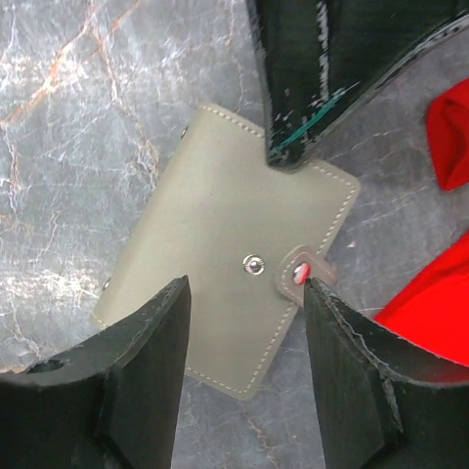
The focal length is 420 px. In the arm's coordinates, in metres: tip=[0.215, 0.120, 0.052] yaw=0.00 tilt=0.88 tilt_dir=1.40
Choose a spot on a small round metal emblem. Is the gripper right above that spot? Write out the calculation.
Small round metal emblem: pixel (253, 263)
Where the gripper would land: (232, 274)
Error right in the image ~ 0.008 m
Error up in the image ~ 0.005 m
Image right, in the arm's axes = (cos(yaw), sin(yaw)) = (cos(0.00), sin(0.00)) = (1.000, 0.000)
Image up, in the arm's axes = (-sin(yaw), cos(yaw)) = (0.000, 1.000)
Move = error right * image right + error up * image up = 0.008 * (1.000, 0.000) + 0.005 * (0.000, 1.000) = (0.008, 0.005) m
Target = tip + move = (0.215, 0.120) + (0.008, 0.005) = (0.223, 0.125) m
Distance to move = sqrt(0.008**2 + 0.005**2) = 0.009 m
Lined up (within 0.02 m)? 0.009 < 0.02, so yes
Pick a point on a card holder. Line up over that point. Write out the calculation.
Card holder: pixel (238, 225)
Where the gripper would land: (232, 274)
Error right in the image ~ 0.002 m
Error up in the image ~ 0.021 m
Image right, in the arm's axes = (cos(yaw), sin(yaw)) = (cos(0.00), sin(0.00)) = (1.000, 0.000)
Image up, in the arm's axes = (-sin(yaw), cos(yaw)) = (0.000, 1.000)
Move = error right * image right + error up * image up = 0.002 * (1.000, 0.000) + 0.021 * (0.000, 1.000) = (0.002, 0.021) m
Target = tip + move = (0.215, 0.120) + (0.002, 0.021) = (0.217, 0.141) m
Distance to move = sqrt(0.002**2 + 0.021**2) = 0.021 m
Lined up before moving (within 0.02 m)? 0.021 >= 0.02, so no
